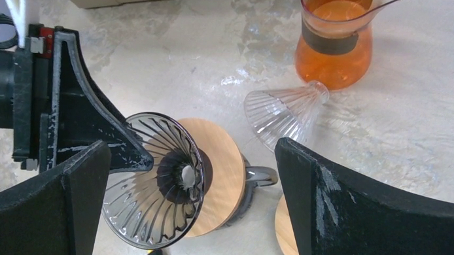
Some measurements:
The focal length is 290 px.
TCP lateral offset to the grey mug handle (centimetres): right: 7.3
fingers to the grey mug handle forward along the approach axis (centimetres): 8.5
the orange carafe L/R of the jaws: right
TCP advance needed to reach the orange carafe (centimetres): 21.7
